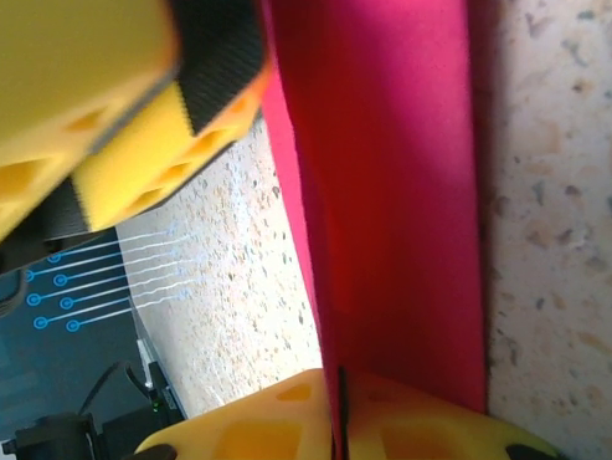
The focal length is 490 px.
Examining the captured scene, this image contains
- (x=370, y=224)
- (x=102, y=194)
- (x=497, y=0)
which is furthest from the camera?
(x=102, y=194)

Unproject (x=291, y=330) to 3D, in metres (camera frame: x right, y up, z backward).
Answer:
(-0.004, -0.028, -0.141)

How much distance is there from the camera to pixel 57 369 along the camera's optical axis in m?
0.758

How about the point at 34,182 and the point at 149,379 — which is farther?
the point at 149,379

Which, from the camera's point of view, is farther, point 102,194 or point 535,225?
point 102,194

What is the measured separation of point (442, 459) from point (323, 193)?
0.046 metres

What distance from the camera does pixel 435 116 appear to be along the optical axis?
0.060m

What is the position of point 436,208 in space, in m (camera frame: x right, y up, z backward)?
(0.018, 0.003, -0.065)

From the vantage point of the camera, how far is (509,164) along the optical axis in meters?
0.057

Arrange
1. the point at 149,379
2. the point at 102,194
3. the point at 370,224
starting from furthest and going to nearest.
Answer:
the point at 149,379 > the point at 102,194 > the point at 370,224

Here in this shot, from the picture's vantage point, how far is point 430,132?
0.062m

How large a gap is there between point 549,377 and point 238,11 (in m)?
0.072

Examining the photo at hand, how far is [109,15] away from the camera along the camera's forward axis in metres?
0.058

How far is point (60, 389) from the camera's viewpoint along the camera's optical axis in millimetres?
766

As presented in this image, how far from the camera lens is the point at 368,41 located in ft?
0.216

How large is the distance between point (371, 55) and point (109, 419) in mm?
541

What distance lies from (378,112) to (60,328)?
0.793m

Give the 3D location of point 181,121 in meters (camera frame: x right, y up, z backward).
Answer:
(-0.023, 0.020, -0.092)

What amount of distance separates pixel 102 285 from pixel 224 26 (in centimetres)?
75.0

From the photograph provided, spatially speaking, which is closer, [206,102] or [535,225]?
[535,225]

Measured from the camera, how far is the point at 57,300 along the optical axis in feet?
2.427

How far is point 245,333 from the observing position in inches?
7.45
